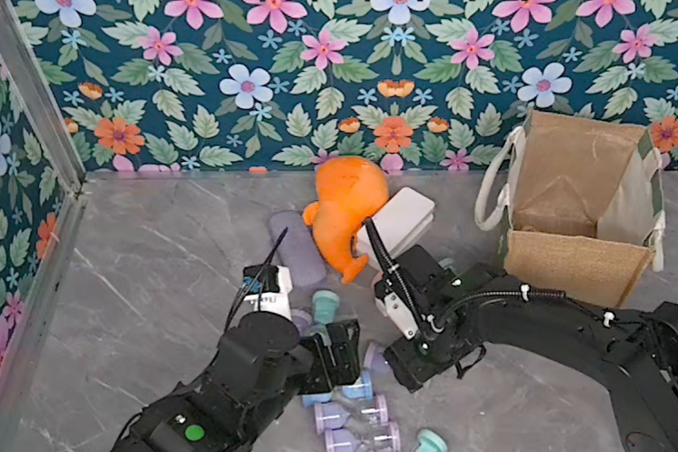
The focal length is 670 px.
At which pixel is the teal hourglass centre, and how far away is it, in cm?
(431, 446), 88.3 cm
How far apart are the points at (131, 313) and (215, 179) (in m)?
0.309
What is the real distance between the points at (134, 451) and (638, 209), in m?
0.774
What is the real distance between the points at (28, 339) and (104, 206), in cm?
26.6
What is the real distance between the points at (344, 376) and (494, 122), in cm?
64.4
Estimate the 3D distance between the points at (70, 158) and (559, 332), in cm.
96.3
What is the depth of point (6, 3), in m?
0.990
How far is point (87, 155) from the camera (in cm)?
123.6
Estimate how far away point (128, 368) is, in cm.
98.6
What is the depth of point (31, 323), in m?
1.085
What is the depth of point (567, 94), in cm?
113.1
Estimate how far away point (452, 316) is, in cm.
70.7
